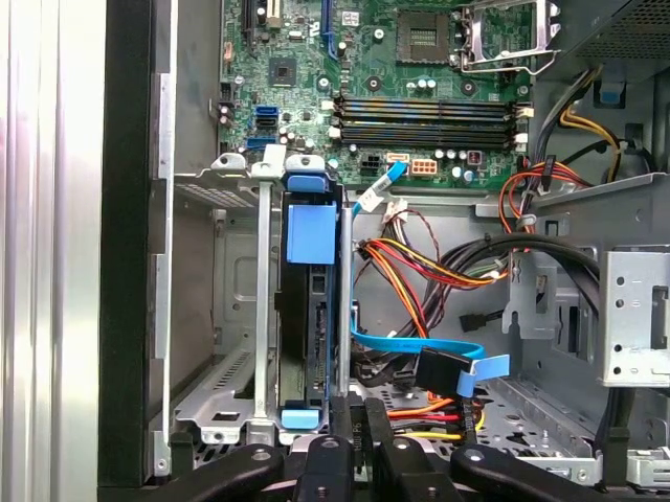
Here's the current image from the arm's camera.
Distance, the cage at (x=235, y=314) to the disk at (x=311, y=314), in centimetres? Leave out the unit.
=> 16.8
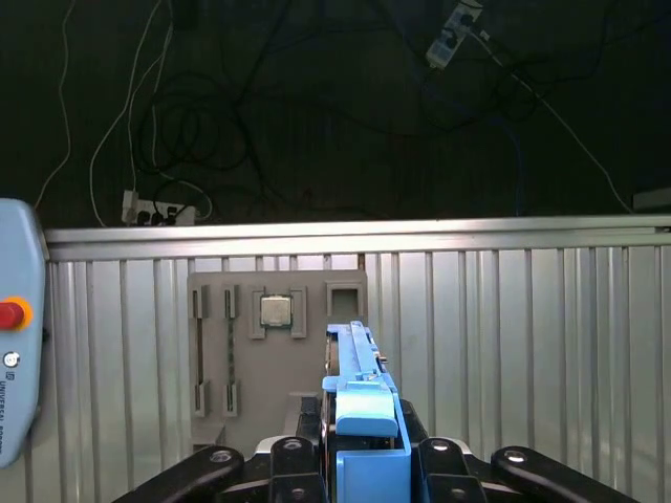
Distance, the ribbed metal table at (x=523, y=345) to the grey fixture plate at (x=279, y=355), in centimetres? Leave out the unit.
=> 28.8
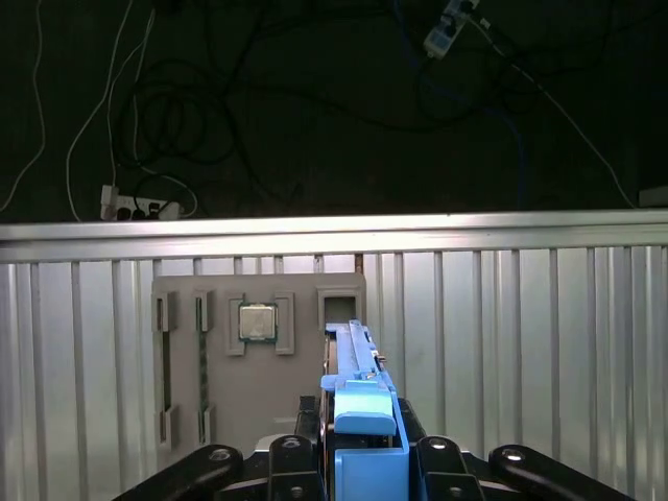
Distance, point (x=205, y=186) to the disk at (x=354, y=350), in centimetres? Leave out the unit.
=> 113.2
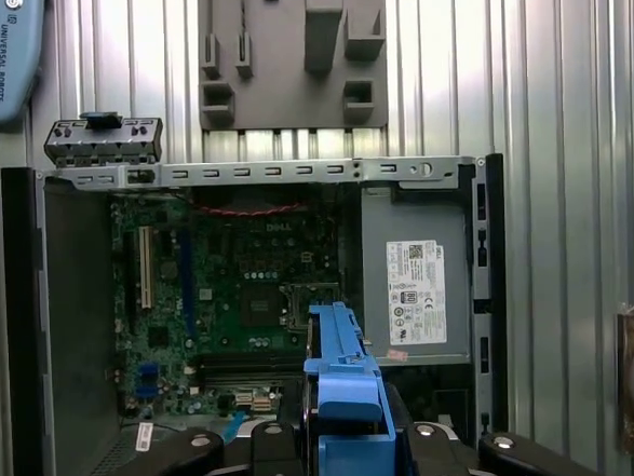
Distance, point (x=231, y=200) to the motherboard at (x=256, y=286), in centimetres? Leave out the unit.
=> 16.3
